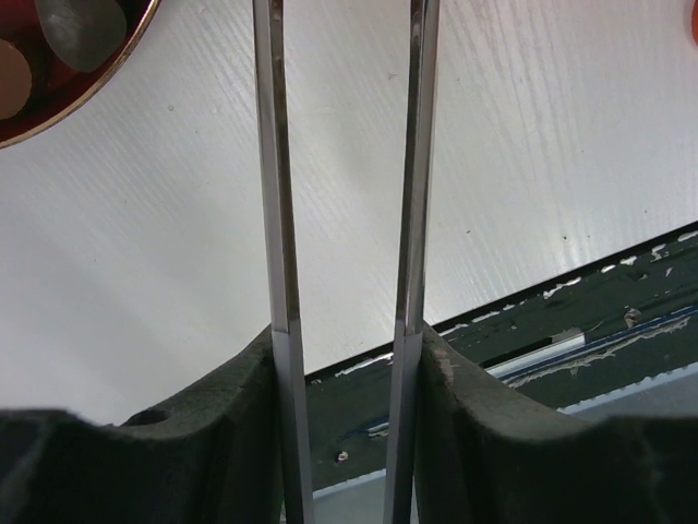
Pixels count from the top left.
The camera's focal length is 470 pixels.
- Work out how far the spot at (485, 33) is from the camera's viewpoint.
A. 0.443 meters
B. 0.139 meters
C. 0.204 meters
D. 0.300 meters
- C
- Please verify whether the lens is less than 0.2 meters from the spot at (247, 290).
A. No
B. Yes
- A
